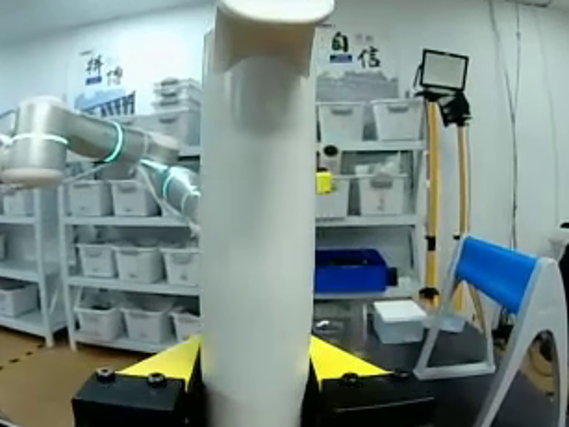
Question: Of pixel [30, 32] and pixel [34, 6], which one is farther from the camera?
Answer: Pixel [30, 32]

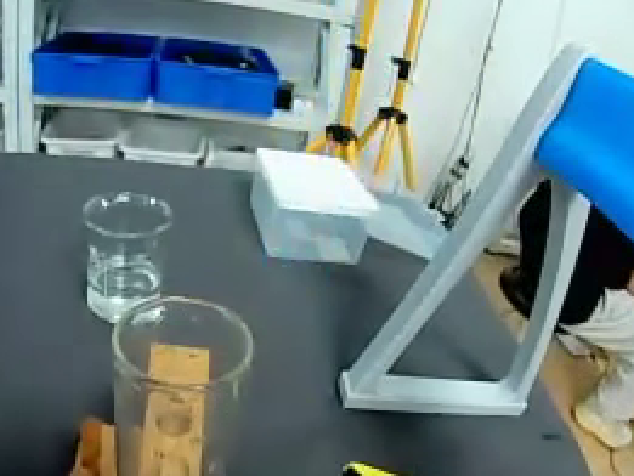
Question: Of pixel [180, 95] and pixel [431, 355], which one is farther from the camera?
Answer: Pixel [180, 95]

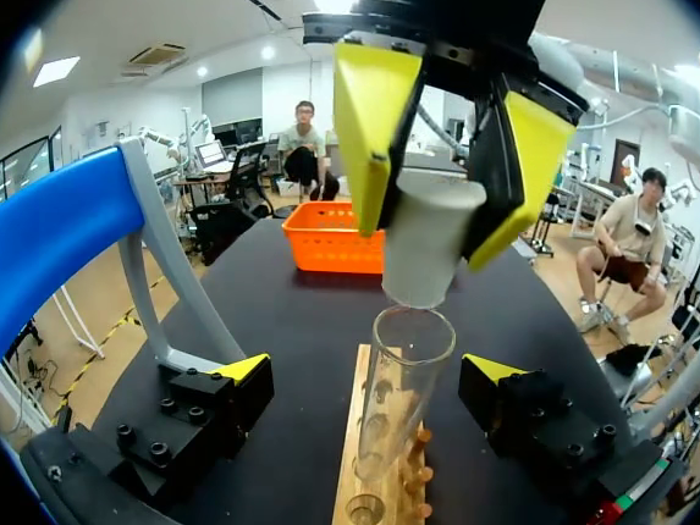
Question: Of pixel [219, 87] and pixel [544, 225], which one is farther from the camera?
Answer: Pixel [219, 87]

